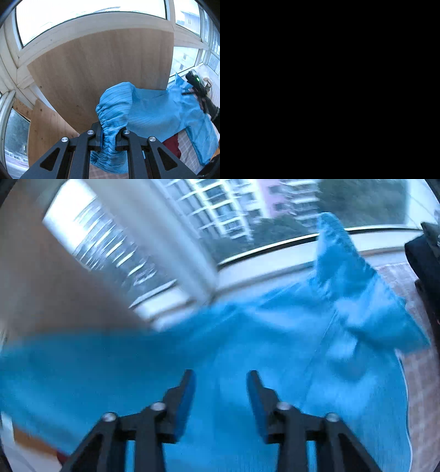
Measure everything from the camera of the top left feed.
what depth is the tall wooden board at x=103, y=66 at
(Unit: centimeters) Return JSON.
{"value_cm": 25.0}
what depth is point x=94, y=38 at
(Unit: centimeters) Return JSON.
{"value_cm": 19.0}
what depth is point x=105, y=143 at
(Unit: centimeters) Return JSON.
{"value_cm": 7.9}
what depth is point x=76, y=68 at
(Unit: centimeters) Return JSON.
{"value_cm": 22.5}
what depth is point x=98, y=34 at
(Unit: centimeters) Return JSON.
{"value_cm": 18.6}
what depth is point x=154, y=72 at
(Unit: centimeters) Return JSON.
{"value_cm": 32.6}
